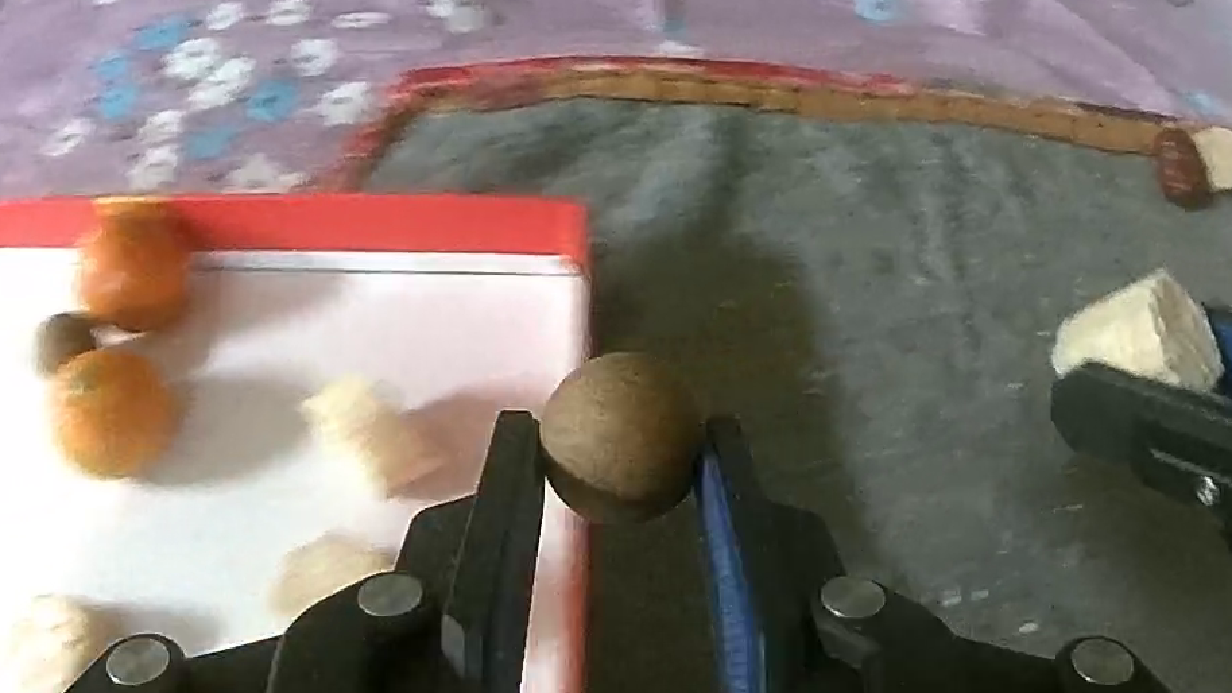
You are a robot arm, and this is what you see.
[request] Does the round brown fruit near (620, 438) fit in 10 mm of space side to side?
[reply] nope
[request] Can you tell how far the round brown fruit near (620, 438) is from the camera?
[reply] 106 mm
[request] Straight-line distance, the small brown fruit near (65, 340) to the round brown fruit near (620, 438)?
[reply] 168 mm
